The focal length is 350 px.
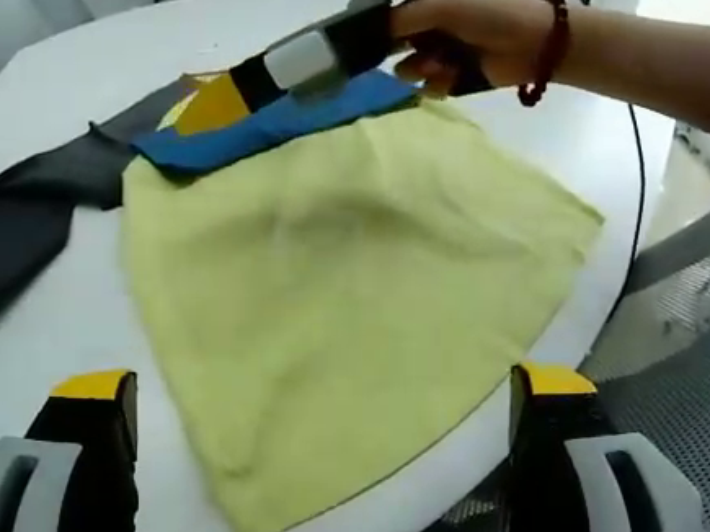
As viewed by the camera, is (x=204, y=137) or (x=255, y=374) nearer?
(x=255, y=374)

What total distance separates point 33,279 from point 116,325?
90 mm

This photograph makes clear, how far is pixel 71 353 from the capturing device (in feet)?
0.485

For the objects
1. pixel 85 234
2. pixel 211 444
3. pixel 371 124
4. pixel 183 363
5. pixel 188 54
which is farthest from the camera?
pixel 188 54

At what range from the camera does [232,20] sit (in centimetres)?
53.0

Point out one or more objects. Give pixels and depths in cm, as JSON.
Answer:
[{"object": "garment", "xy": [343, 286], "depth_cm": 20.6}, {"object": "white table", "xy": [35, 88], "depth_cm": 32.8}, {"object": "gray sleeve", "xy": [35, 229], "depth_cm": 18.3}]

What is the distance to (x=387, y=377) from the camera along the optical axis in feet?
0.579

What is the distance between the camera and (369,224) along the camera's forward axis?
0.238m

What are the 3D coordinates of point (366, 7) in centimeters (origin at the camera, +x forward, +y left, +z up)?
(14.0, -0.9, 12.9)

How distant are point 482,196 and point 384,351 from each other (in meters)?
0.165

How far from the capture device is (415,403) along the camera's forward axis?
0.169m

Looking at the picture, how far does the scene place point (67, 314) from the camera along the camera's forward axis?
0.161 m

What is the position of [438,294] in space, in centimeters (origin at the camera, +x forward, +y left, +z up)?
(21.1, -5.2, -1.8)

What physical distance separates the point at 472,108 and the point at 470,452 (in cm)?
37.5

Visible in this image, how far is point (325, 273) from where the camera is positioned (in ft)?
0.687

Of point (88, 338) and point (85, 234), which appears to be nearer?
point (88, 338)

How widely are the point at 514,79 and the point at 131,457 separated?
0.781 ft

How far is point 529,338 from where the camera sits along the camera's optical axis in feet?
0.656
